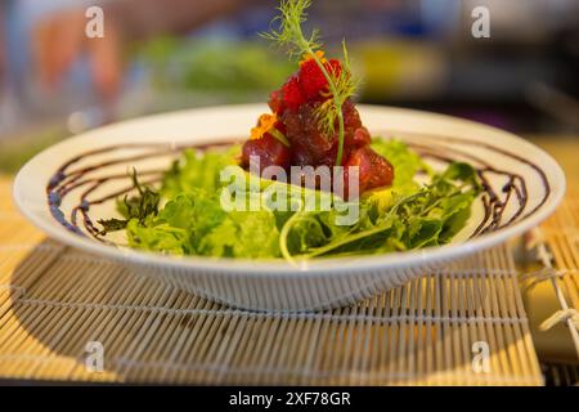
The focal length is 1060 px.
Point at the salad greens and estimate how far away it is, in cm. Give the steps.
Position in the image: (300, 228)
Opposite edges: (102, 220), (470, 205)
Apparent size = √((470 − 102)² + (220 − 205)²) = 368 px
Real size ≈ 17.2 cm
Distance from the camera = focal length × real size ÷ apparent size = 1060 × 17.2 ÷ 368 = 49.5 cm
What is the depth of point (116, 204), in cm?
55.5
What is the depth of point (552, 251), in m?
0.550
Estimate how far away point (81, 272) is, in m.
0.531
